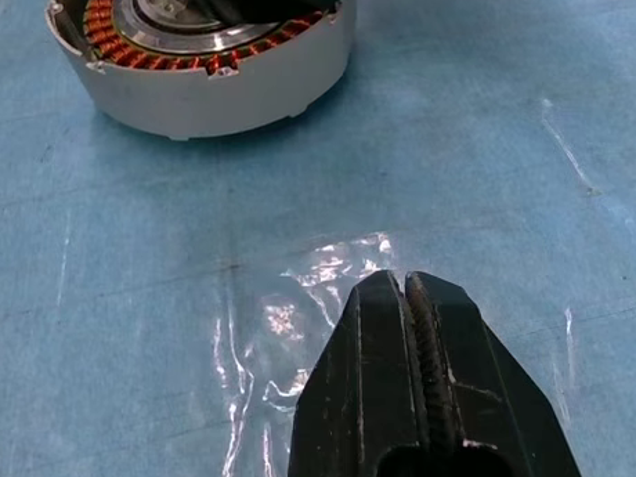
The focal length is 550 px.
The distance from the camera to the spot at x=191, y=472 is 12 centimetres.
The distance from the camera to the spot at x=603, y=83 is 17 centimetres.
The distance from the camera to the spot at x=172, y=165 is 17 centimetres.
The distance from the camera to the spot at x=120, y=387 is 13 centimetres.
